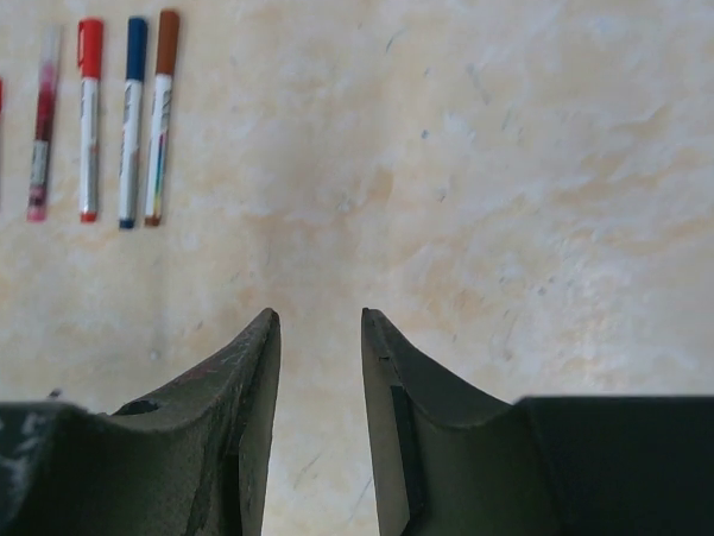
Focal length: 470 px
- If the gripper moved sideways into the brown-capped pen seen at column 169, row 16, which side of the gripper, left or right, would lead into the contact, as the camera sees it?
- Left
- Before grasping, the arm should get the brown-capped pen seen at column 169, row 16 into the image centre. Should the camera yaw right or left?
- Left
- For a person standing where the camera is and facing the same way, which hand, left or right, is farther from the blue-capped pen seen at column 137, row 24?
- Right
